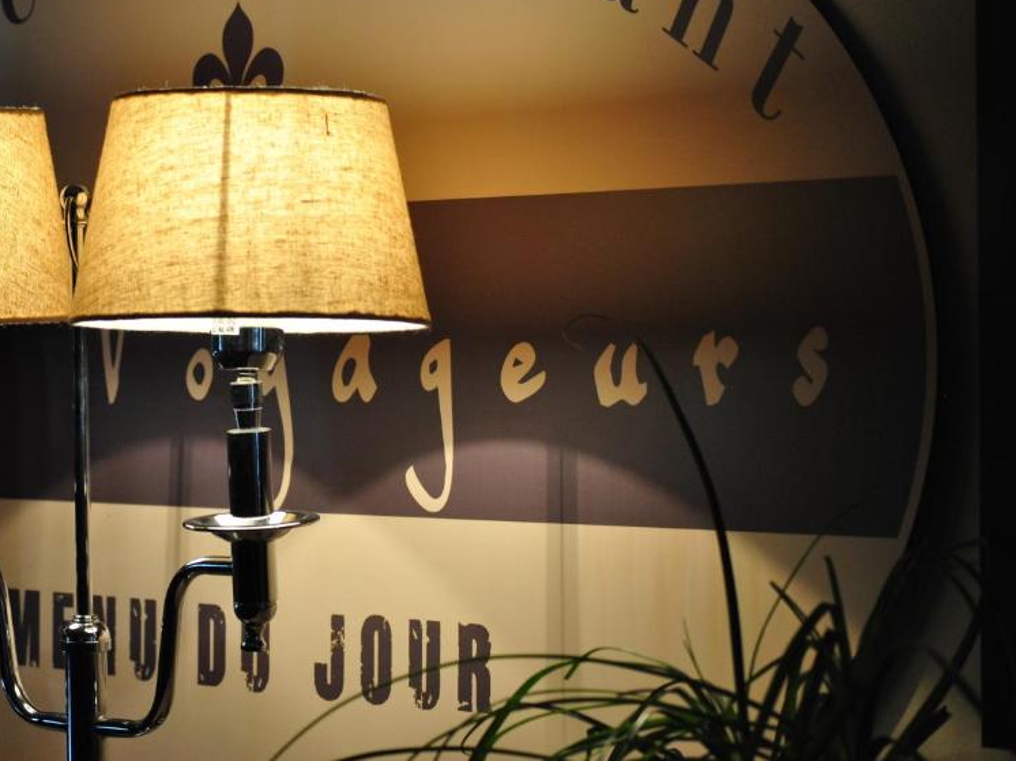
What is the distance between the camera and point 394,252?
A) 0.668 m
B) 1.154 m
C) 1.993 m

B)

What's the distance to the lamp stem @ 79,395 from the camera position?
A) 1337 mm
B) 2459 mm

A)

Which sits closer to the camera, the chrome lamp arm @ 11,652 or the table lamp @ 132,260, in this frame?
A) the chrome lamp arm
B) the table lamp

B)

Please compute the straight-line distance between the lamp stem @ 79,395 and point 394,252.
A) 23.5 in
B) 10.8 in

B)

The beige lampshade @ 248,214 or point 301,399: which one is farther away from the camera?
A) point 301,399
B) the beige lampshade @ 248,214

A)

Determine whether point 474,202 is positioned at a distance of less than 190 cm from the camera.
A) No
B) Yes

B)

